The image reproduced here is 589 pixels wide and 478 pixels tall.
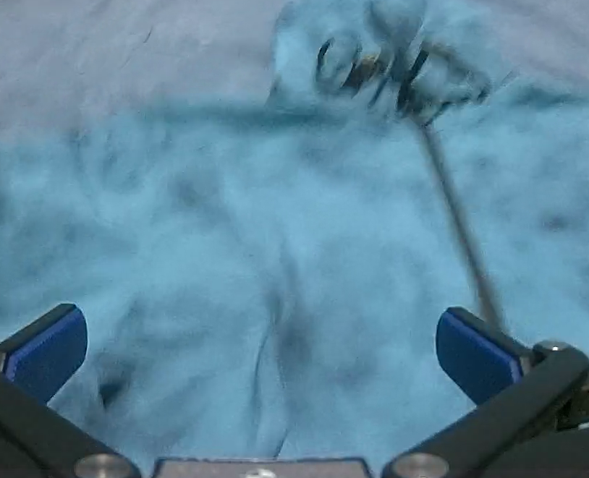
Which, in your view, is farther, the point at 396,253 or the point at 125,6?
the point at 125,6

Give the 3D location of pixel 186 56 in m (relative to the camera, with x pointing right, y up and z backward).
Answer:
(-0.137, 0.233, -0.650)

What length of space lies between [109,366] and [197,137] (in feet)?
0.792

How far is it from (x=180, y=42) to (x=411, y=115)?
346 millimetres

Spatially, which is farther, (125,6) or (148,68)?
(125,6)

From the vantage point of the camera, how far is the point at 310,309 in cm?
36.2

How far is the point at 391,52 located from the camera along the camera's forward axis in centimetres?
55.1

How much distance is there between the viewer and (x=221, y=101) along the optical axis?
489mm

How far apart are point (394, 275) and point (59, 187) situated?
256mm

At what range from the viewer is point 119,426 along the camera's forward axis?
29.3cm

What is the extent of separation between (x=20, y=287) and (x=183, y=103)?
0.233m

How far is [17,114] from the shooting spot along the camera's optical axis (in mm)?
559

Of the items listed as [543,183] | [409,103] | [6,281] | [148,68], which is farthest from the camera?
[148,68]

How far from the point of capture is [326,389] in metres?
0.319

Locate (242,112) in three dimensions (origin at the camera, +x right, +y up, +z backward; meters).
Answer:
(-0.048, 0.117, -0.488)

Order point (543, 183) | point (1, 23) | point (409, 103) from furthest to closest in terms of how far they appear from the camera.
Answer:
point (1, 23) > point (409, 103) > point (543, 183)

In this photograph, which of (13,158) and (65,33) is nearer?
(13,158)

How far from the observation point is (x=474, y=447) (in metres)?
0.069

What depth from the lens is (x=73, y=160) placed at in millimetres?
412

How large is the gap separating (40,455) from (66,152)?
391 mm

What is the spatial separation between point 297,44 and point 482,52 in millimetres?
212

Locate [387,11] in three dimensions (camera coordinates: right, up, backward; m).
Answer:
(0.112, 0.264, -0.585)

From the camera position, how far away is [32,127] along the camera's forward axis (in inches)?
21.17
